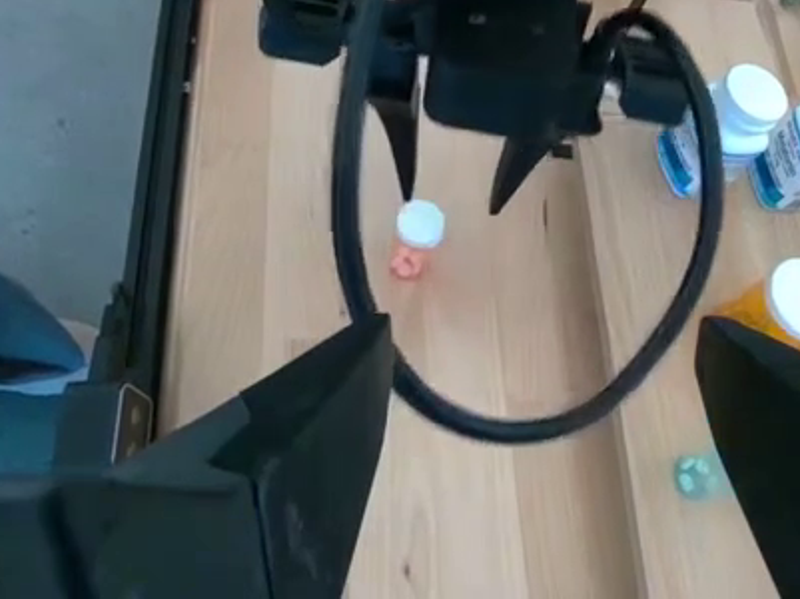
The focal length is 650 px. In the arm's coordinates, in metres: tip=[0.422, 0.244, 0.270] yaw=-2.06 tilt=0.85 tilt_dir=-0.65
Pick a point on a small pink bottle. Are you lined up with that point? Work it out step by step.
Small pink bottle: at (417, 240)
Spot straight below the gripper: (405, 501)
Offset right in the image ~ -0.005 m
Offset up in the image ~ 0.128 m
Image right, in the arm's axes = (cos(yaw), sin(yaw)) = (cos(-2.06), sin(-2.06)) = (-0.470, -0.883)
Image up, in the arm's axes = (-sin(yaw), cos(yaw)) = (0.883, -0.470)
Move = offset right * image right + offset up * image up = -0.005 * (-0.470, -0.883) + 0.128 * (0.883, -0.470) = (0.115, -0.056) m
Goal = tip + move = (0.422, 0.244) + (0.115, -0.056) = (0.537, 0.188) m
Distance to move = sqrt(0.115**2 + (-0.056)**2) = 0.128 m
Lined up (within 0.02 m)? 0.128 >= 0.02, so no
